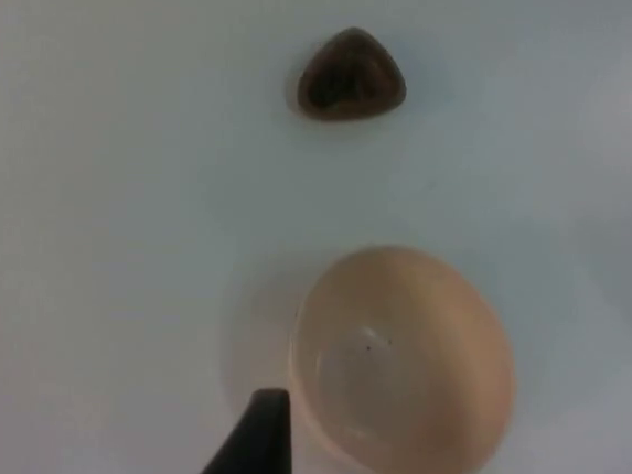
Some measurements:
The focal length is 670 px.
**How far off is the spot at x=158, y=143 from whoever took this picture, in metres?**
0.474 metres.

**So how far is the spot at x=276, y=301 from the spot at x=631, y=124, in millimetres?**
419 millimetres.

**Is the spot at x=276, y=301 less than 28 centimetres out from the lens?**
No.

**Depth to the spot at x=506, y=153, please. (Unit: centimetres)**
59.1 centimetres.

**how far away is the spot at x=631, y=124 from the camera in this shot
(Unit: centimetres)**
66.5 centimetres.

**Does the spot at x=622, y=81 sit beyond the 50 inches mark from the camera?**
No.

